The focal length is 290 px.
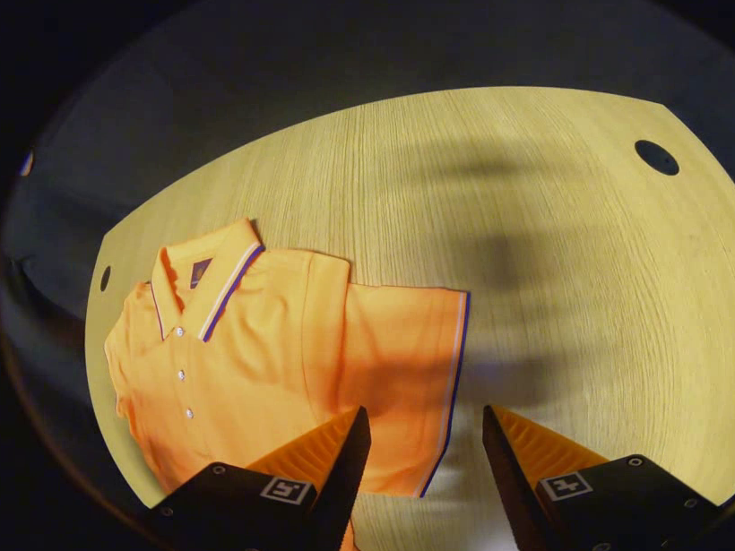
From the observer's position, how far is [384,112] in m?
0.274

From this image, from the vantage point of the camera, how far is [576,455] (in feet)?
0.214

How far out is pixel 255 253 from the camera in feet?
0.777

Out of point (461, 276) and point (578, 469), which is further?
point (461, 276)

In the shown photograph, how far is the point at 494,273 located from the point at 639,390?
139mm

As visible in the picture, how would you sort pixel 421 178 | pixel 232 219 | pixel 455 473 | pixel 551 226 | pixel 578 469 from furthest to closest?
pixel 232 219 → pixel 421 178 → pixel 551 226 → pixel 455 473 → pixel 578 469

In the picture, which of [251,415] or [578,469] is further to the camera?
[251,415]

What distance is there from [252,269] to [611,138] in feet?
1.210

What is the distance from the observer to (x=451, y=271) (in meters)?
0.184

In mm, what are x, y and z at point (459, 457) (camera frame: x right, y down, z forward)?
(51, 126, 137)

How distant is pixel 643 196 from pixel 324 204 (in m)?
0.277

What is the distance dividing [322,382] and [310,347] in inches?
1.10

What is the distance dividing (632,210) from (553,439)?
20.4 centimetres

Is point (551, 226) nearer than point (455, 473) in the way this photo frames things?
No

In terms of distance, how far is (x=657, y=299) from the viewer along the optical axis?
0.122 metres

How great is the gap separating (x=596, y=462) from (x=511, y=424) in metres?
0.051

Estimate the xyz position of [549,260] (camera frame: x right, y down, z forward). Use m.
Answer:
(0.119, -0.013, 0.163)

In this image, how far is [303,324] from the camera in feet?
0.639

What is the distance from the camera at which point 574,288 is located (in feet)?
0.493

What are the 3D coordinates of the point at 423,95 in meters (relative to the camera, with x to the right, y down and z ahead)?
(0.052, -0.238, 0.269)

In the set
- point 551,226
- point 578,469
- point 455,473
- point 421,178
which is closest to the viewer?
point 578,469

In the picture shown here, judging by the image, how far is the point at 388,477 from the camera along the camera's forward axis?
0.143 meters

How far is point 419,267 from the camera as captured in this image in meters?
0.191
